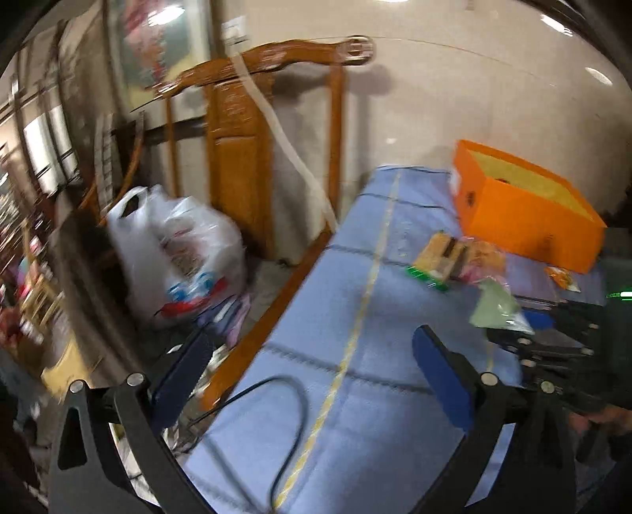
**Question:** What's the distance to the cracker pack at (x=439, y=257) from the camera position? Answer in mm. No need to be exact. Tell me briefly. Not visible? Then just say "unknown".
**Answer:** Close to 289 millimetres.

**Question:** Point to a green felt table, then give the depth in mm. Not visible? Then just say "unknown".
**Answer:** unknown

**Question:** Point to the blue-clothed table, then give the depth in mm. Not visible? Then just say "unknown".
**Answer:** (x=355, y=300), 273 millimetres

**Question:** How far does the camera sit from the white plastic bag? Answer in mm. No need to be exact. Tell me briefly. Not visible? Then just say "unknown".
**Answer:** About 503 millimetres.

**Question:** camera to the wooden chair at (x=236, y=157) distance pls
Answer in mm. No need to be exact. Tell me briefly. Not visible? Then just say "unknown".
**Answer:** Roughly 546 millimetres.

